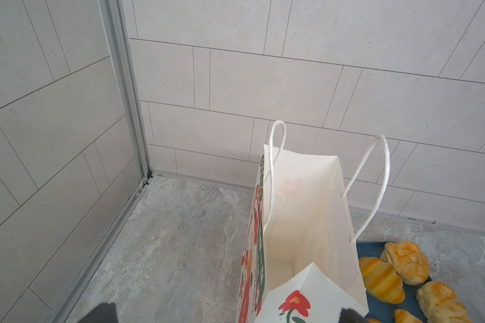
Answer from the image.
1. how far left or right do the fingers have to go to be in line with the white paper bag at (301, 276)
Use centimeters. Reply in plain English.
Best guess: 6.9 cm right.
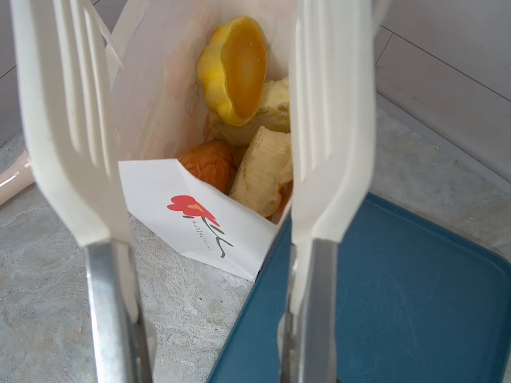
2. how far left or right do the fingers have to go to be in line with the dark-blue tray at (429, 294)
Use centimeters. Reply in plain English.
Best guess: 26.0 cm right.
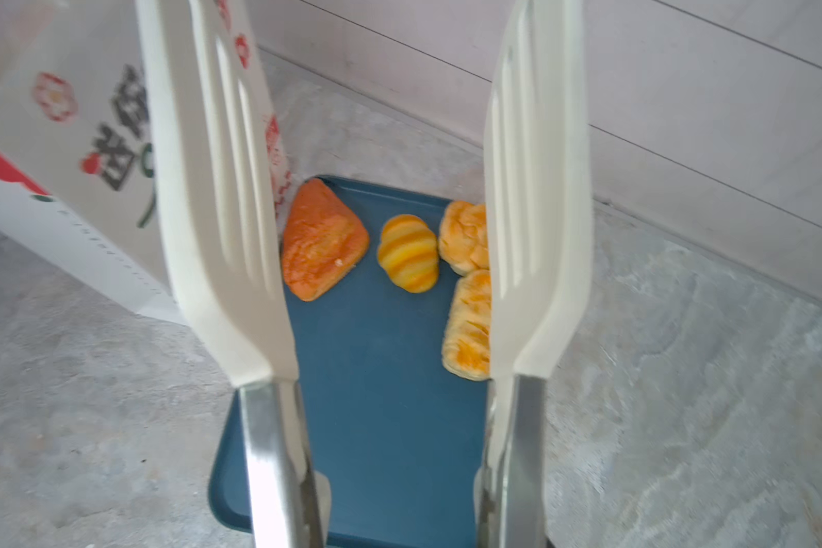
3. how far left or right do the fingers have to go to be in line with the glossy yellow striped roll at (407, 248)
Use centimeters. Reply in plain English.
Best guess: 1.4 cm right.
